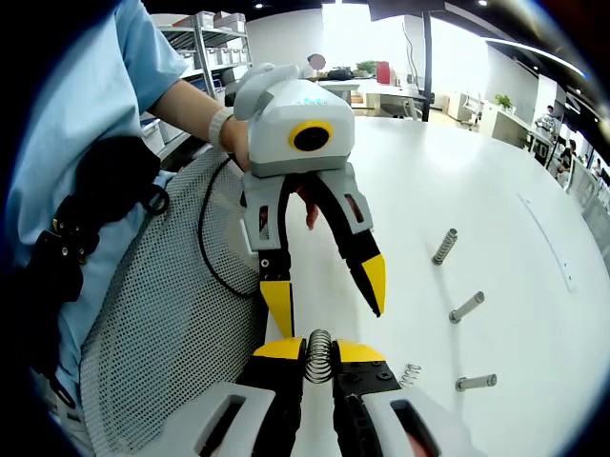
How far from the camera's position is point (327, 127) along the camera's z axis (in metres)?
0.107

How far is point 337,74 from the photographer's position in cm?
223.9

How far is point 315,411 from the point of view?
0.145 metres

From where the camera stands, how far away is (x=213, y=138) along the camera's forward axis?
180 mm

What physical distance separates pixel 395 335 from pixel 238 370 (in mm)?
179

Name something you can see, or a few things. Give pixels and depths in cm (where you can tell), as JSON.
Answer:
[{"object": "table", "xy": [457, 180], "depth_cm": 34.4}, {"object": "spring", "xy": [318, 348]}]

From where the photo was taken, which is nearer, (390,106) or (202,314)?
(202,314)

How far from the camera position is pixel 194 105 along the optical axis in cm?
18.0

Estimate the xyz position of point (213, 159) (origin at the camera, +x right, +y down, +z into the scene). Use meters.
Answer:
(-0.132, -0.111, 0.231)

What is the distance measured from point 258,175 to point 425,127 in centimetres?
71.0

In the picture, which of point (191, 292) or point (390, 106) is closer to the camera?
point (191, 292)

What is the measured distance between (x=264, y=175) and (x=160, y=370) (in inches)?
8.09

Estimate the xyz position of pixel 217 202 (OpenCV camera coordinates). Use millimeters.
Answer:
(-120, -51, 233)

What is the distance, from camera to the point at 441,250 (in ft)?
0.714

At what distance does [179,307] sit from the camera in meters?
0.167

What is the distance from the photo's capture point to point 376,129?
0.542m

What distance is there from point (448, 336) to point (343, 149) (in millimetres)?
218

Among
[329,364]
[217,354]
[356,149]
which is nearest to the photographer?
[329,364]
